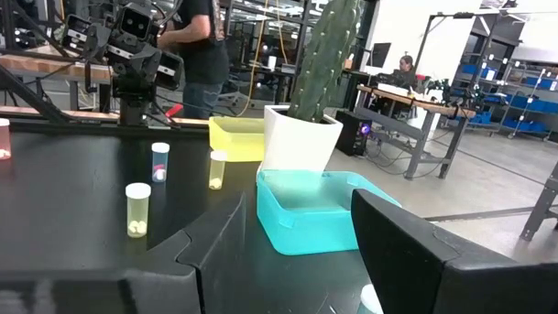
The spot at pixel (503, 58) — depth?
Roughly 4.88m from the viewpoint.

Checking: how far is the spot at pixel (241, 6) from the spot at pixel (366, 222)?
That's roughly 4.68m.

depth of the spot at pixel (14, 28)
I'd estimate 1.44m.

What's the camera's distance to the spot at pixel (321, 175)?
It's about 0.48m away.

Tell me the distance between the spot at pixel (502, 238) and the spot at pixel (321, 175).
Roughly 2.49m.

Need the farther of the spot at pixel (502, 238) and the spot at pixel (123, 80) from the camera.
The spot at pixel (502, 238), it's more distant.

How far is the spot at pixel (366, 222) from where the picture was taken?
Roughly 0.09m.

